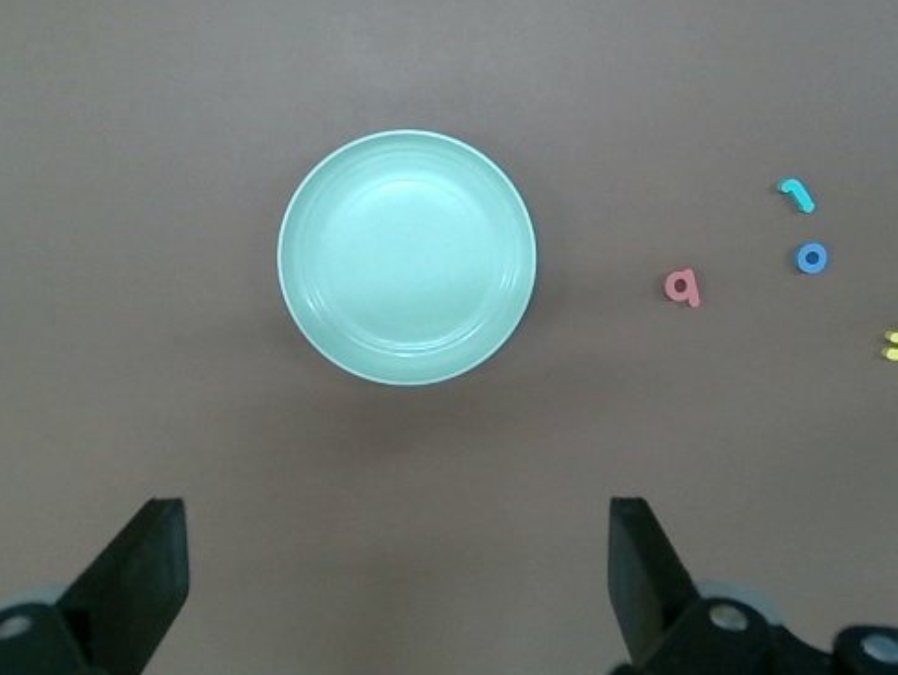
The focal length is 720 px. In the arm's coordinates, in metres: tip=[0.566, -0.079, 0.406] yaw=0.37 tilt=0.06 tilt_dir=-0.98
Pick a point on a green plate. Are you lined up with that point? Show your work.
Green plate: at (409, 252)
Going straight down, the gripper lands at: (425, 244)
Error right in the picture ≈ -0.013 m
Error up in the picture ≈ -0.007 m
Picture right, in the arm's axes = (cos(yaw), sin(yaw)) = (cos(0.37), sin(0.37)) = (0.932, 0.362)
Picture up, in the arm's axes = (-sin(yaw), cos(yaw)) = (-0.362, 0.932)
Move = error right × picture right + error up × picture up = -0.013 × (0.932, 0.362) + (-0.007) × (-0.362, 0.932) = (-0.010, -0.011) m
New position = tip + move = (0.566, -0.079) + (-0.010, -0.011) = (0.556, -0.090) m
Distance to move = √((-0.010)² + (-0.011)²) = 0.015 m
Lined up (within 0.02 m)? 0.015 < 0.02, so yes
